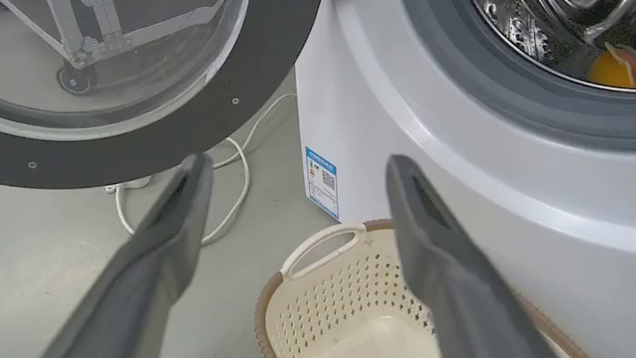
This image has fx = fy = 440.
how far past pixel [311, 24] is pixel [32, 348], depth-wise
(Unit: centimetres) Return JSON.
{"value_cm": 14.7}
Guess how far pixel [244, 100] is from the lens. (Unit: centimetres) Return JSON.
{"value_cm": 46.0}
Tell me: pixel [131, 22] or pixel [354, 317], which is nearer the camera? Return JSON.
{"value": "pixel [131, 22]"}
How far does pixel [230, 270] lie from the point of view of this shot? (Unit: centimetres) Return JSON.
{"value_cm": 68.5}
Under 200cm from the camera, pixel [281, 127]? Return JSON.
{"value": true}
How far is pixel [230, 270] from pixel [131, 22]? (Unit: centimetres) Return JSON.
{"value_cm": 45.2}
